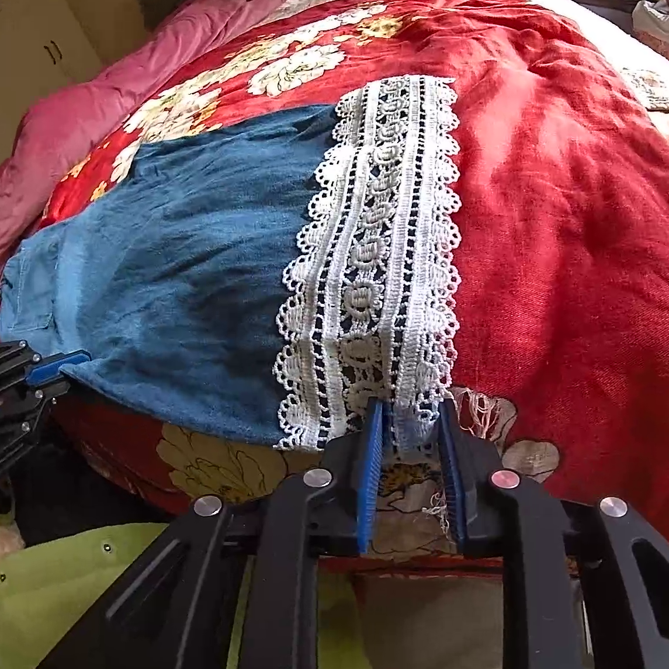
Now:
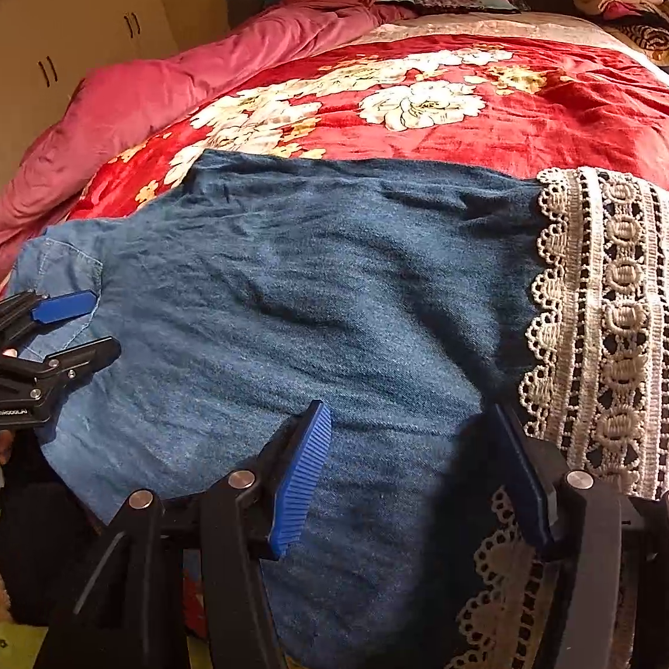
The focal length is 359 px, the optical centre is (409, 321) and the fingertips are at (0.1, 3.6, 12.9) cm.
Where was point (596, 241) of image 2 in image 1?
[369, 118]
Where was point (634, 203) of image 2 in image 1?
[403, 89]
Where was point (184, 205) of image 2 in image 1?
[129, 187]
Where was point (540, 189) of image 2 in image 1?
[338, 103]
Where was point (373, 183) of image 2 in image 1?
[243, 135]
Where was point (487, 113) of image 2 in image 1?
[343, 63]
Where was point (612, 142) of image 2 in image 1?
[429, 59]
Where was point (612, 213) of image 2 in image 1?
[384, 100]
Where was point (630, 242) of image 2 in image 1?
[396, 111]
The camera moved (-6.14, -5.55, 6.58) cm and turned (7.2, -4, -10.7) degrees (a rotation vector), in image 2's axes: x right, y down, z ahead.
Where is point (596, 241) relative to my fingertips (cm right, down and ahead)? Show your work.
In image 1: (369, 118)
Lens distortion: too large to triangulate
Estimated depth ≈ 12.2 cm
Right of the camera ≈ 7.1 cm
Down from the camera ≈ -3.0 cm
From the fingertips = (right, down, depth) - fingertips = (7.1, -3.0, 12.2) - (0.1, 3.6, 12.9) = (7.0, -6.6, -0.7) cm
If I closed now, would that point be between the fingertips? no
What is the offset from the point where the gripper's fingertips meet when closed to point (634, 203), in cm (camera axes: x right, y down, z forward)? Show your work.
In image 1: (403, 89)
Lens distortion: too large to triangulate
Estimated depth ≈ 12.3 cm
Right of the camera ≈ 9.4 cm
Down from the camera ≈ -4.9 cm
From the fingertips = (right, down, depth) - fingertips = (9.4, -4.9, 12.3) - (0.1, 3.6, 12.9) = (9.3, -8.5, -0.6) cm
If I closed now, would that point be between the fingertips? no
